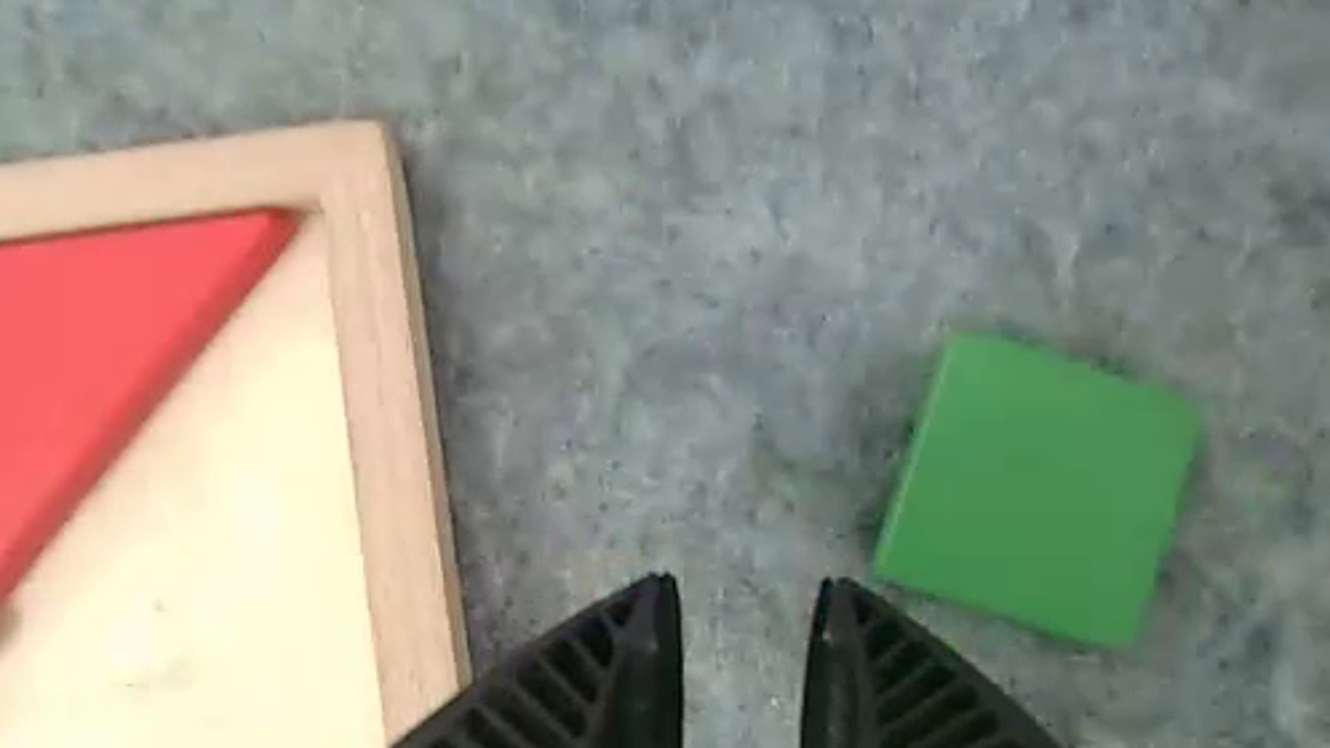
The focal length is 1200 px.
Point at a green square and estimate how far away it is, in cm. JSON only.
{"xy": [1034, 506], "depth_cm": 16.0}
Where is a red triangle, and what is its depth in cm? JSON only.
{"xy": [38, 348], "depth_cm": 15.8}
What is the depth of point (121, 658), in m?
0.163
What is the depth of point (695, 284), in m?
0.171
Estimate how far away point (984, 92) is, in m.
0.174
